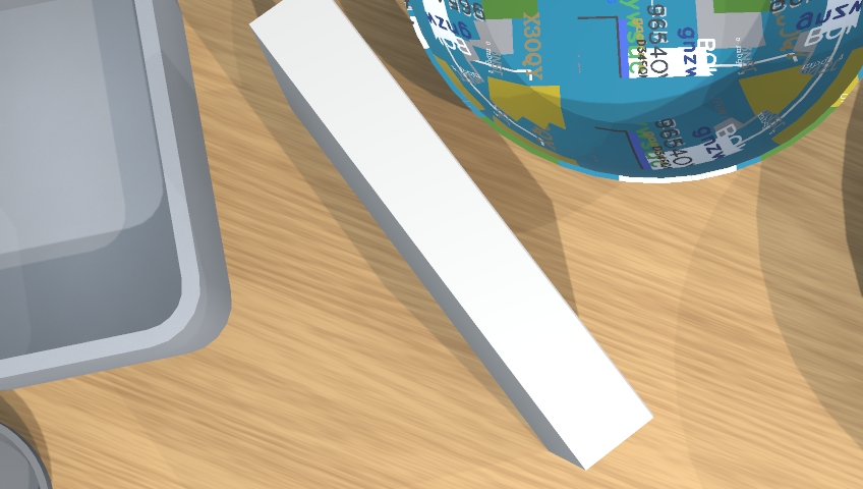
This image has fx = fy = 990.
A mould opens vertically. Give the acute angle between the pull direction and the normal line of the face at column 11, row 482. 0°
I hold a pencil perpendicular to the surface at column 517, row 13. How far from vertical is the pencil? 0°
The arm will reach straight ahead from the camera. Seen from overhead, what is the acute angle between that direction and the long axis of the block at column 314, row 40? 37°
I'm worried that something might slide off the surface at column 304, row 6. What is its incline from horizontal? 0°
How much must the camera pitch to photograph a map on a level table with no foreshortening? 8°
